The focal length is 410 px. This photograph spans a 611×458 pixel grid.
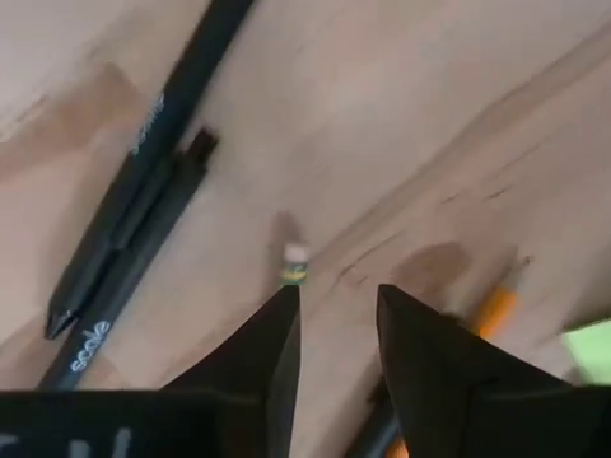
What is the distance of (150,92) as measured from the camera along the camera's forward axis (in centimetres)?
11.9

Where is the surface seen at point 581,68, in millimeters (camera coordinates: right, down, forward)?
(88, -52, 132)

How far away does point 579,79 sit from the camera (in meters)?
0.13

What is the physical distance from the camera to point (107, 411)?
0.04 m

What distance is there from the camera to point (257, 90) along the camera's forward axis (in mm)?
122

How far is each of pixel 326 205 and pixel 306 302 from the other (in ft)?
0.11

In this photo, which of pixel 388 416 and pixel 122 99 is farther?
pixel 388 416

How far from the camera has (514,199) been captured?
137 mm

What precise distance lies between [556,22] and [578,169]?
0.05 m

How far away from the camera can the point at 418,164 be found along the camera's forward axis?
132mm

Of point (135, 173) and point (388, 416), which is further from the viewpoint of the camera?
point (388, 416)

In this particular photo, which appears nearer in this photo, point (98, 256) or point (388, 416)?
point (98, 256)

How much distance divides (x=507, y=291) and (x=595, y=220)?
4.0 centimetres

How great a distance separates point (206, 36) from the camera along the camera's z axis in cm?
11.2

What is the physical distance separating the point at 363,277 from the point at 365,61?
0.221ft

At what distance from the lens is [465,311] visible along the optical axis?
143mm

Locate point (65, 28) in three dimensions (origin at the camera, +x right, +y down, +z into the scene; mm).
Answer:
(-67, -56, 114)
